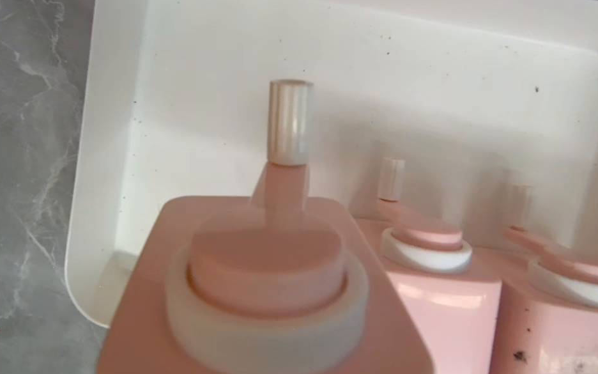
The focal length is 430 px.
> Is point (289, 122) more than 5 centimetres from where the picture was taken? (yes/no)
yes
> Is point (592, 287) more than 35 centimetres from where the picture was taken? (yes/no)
no
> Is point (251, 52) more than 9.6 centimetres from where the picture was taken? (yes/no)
yes
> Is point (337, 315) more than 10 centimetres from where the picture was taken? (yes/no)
no
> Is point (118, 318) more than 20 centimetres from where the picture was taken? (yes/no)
no
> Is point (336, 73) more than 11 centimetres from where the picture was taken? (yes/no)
yes
